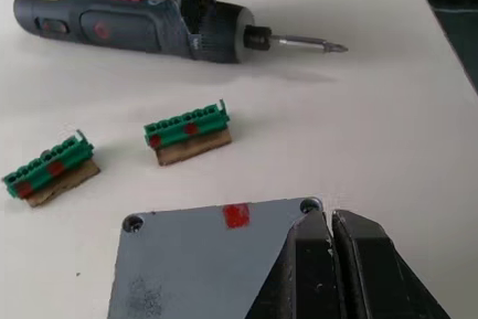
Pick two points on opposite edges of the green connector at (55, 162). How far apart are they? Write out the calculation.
True size ≈ 4.8 cm
Opposite edges: (9, 191), (88, 142)
Apparent size = √((88 - 9)² + (191 - 142)²) = 93 px
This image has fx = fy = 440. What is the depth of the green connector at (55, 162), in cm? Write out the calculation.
Distance = focal length × true size / apparent size = 440 × 4.8 / 93 = 22.7 cm
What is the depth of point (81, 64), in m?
0.309
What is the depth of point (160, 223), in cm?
16.9
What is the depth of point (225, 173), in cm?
25.0
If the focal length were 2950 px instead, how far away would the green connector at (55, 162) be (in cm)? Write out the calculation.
Distance = focal length × true size / apparent size = 2950 × 4.8 / 93 = 152.3 cm
